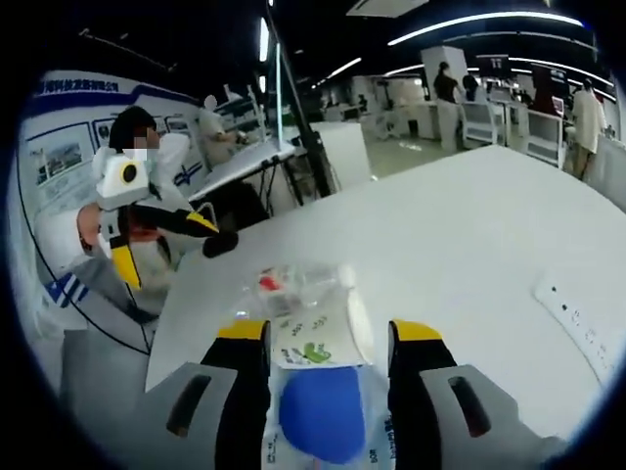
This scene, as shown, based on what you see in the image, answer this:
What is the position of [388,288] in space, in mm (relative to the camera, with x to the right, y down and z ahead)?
(82, 76, 246)

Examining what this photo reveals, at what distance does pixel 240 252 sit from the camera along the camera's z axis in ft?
1.35

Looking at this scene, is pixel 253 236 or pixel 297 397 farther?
pixel 253 236

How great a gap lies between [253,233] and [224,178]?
5.64 inches

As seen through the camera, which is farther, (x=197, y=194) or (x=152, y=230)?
(x=197, y=194)

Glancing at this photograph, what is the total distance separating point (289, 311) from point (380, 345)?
0.375 ft

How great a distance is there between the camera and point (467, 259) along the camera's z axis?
0.778 feet

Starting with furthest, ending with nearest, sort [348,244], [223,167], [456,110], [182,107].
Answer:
[182,107]
[456,110]
[223,167]
[348,244]

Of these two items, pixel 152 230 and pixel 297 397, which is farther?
pixel 152 230

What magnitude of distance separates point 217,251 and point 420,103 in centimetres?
427.0

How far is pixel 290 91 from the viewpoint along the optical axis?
478mm

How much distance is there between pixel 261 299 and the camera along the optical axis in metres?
0.23

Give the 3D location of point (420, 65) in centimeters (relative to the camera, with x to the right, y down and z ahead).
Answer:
(254.7, -431.1, 374.7)

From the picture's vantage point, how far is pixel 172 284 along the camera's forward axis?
375mm

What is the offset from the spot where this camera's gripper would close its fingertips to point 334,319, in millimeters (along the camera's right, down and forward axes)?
(-4, 12, 14)

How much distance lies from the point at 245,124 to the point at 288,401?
4.86 m

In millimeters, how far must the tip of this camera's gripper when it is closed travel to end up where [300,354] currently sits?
56

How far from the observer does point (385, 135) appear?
13.608ft

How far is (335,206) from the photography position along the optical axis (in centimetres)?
46.7

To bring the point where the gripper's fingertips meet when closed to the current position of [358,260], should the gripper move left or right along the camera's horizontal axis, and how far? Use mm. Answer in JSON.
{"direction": "right", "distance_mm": 41}

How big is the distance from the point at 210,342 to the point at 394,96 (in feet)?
18.11

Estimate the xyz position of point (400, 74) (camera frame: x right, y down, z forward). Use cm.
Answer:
(199.9, -399.1, 402.6)

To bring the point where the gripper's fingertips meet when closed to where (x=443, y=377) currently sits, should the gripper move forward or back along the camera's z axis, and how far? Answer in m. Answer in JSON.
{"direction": "back", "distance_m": 0.081}

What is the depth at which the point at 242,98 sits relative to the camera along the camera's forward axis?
3.63 meters

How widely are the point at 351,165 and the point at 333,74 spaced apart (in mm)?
3936

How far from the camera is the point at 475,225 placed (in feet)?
0.93

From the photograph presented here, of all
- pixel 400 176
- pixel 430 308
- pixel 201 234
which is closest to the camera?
pixel 430 308
